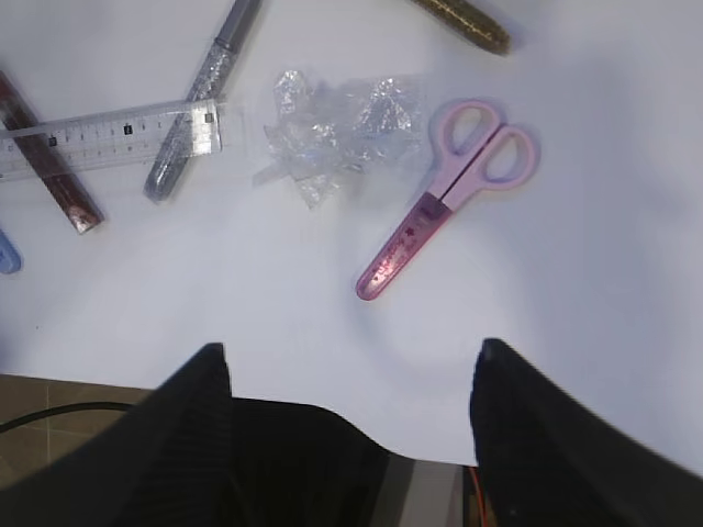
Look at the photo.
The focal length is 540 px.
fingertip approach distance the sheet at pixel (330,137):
20 cm
